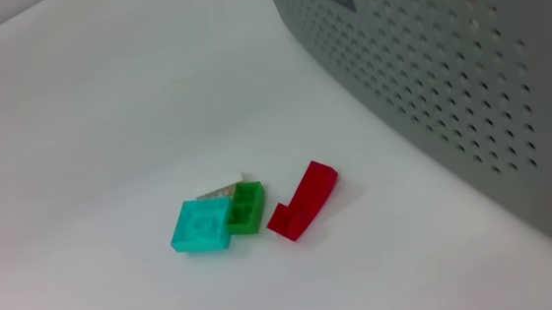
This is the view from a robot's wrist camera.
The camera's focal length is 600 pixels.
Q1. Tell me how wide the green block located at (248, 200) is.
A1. 1.8cm

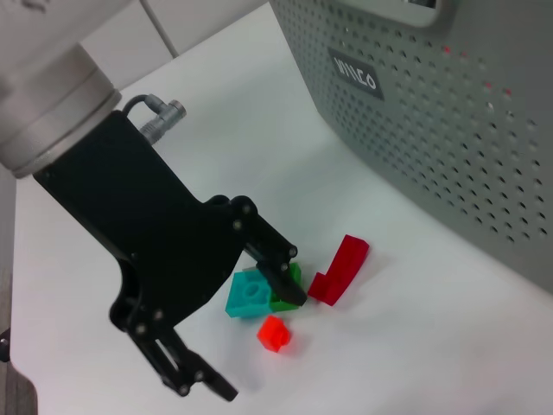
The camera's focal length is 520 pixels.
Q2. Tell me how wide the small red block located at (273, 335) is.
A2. 1.7cm

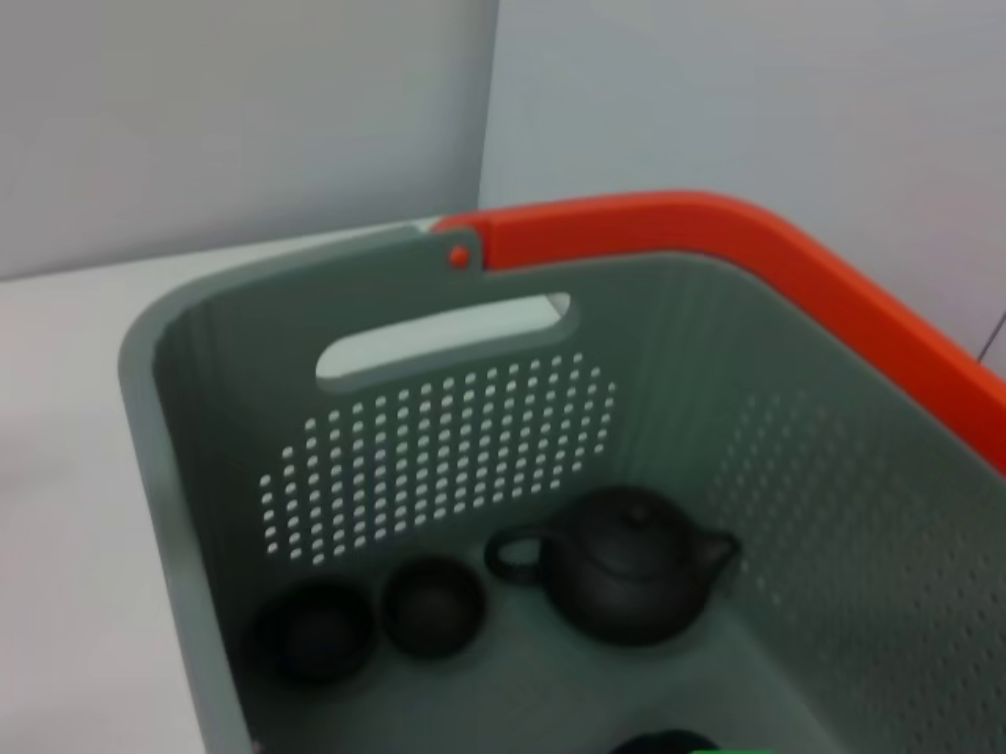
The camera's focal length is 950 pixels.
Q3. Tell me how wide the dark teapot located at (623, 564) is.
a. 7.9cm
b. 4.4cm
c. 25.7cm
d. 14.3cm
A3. a. 7.9cm

